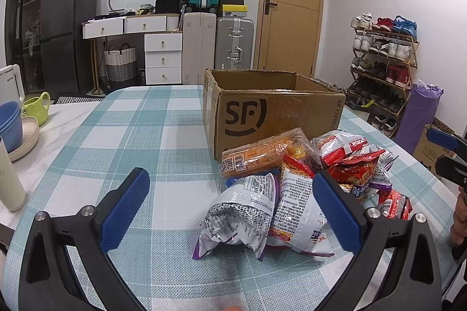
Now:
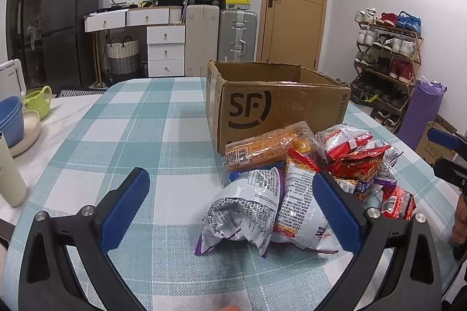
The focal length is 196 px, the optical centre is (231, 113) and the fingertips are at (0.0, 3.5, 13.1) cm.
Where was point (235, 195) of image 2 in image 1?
[231, 200]
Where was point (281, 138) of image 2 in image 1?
[276, 144]
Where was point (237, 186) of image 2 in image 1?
[233, 192]
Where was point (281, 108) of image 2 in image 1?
[277, 116]
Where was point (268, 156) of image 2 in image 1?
[264, 163]
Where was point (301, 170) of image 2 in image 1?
[296, 176]
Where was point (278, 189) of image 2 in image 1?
[273, 194]
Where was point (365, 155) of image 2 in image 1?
[360, 160]
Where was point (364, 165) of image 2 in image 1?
[358, 170]
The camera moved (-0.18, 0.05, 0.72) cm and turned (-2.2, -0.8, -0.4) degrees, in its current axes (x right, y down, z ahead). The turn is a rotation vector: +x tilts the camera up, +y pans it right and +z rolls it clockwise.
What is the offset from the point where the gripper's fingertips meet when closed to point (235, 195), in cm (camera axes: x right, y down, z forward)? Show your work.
Same point in image 1: (231, 200)
Lens distortion: small
Corrected for the turn = (231, 200) rotated by (2.2, 0.8, 0.4) degrees = (233, 191)
Parallax in y = 191 − 195 = -4 px, too small to triangulate
Depth by eye ≈ 18.0 cm
Right of the camera ≈ 0.4 cm
Down from the camera ≈ 8.1 cm
From the fingertips = (right, down, depth) − fingertips = (0.4, 8.1, 18.0) − (0.0, 3.5, 13.1) = (0.4, 4.6, 4.9) cm
If I closed now, would that point be between the fingertips? no
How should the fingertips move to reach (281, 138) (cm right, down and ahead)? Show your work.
Same point in image 1: (276, 144)
Lens distortion: small
Corrected for the turn = (276, 144) rotated by (2.2, 0.8, 0.4) degrees = (278, 137)
Parallax in x = 278 − 281 = -3 px, too small to triangulate
Depth by eye ≈ 27.8 cm
Right of the camera ≈ 7.3 cm
Down from the camera ≈ 3.7 cm
From the fingertips = (right, down, depth) − fingertips = (7.3, 3.7, 27.8) − (0.0, 3.5, 13.1) = (7.3, 0.2, 14.7) cm
If I closed now, would that point be between the fingertips? no
